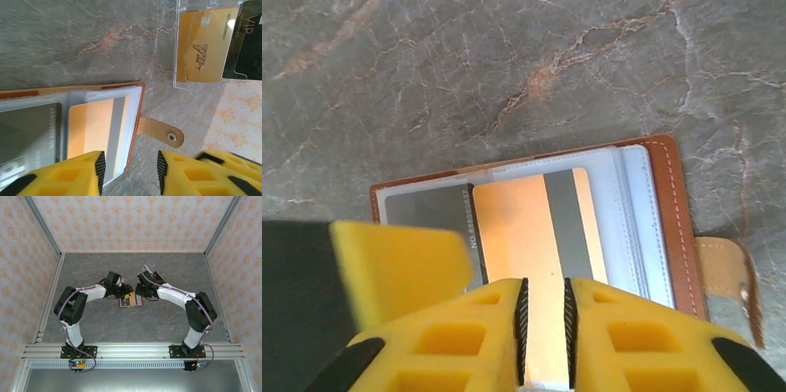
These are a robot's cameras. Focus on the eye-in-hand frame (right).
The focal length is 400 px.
**Test item: indicate whether the open card holder at column 673, row 211 is located left or right of the gripper. Tell me briefly.**
Right, that's it.

**How far ahead, along the approach direction, is the open card holder at column 673, row 211 from the gripper fingers? Tell me briefly.**
54 millimetres from the fingertips.

**How far do I need to slide sideways to line up with the yellowish credit card at column 537, row 220? Tell me briefly.**
Roughly 4 millimetres left.

**What depth does the camera see the yellowish credit card at column 537, row 220 at? Tell me briefly.**
Looks like 163 millimetres.

